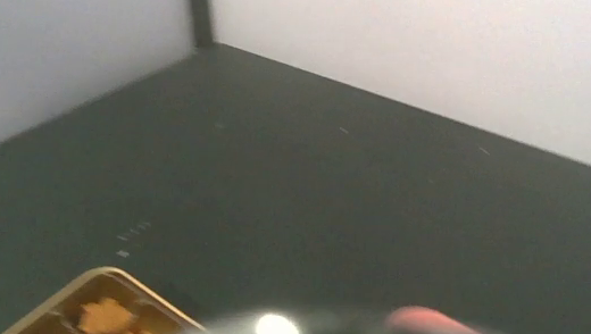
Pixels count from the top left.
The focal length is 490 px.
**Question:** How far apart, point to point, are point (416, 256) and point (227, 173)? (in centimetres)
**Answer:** 22.6 cm

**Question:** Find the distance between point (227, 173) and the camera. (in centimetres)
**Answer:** 55.4 cm

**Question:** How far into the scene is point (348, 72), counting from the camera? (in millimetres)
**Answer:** 740 mm

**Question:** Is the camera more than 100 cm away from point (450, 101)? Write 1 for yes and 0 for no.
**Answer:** 0

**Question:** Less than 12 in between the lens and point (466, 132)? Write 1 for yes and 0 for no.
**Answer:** 0

